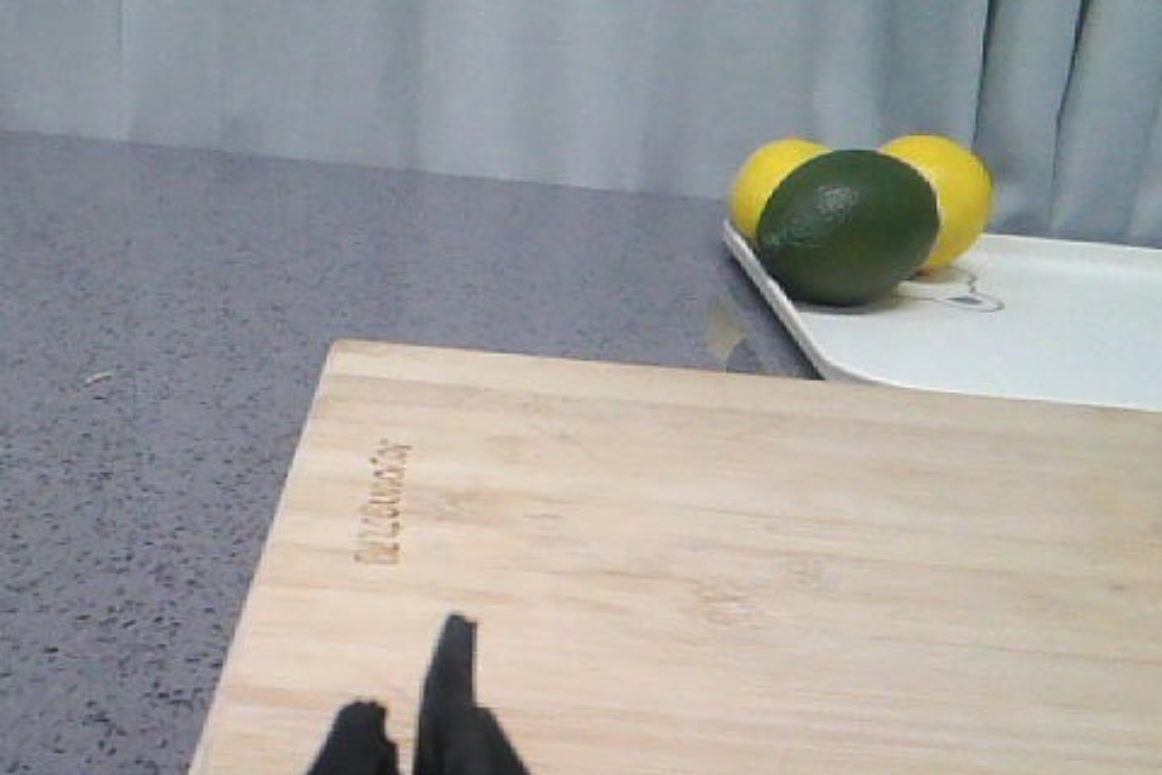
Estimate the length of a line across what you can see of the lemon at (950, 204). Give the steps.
Actual size ≈ 6.1 cm
Edge pixels: (926, 134), (966, 248)
Apparent size = √((966 - 926)² + (248 - 134)²) = 121 px
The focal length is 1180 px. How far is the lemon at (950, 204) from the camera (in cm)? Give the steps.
Depth = focal length × actual size / apparent size = 1180 × 6.1 / 121 = 59.5 cm
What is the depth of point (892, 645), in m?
0.256
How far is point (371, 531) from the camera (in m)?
0.283
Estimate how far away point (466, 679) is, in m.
0.125
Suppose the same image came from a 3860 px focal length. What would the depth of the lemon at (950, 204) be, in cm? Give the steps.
Depth = focal length × actual size / apparent size = 3860 × 6.1 / 121 = 194.6 cm
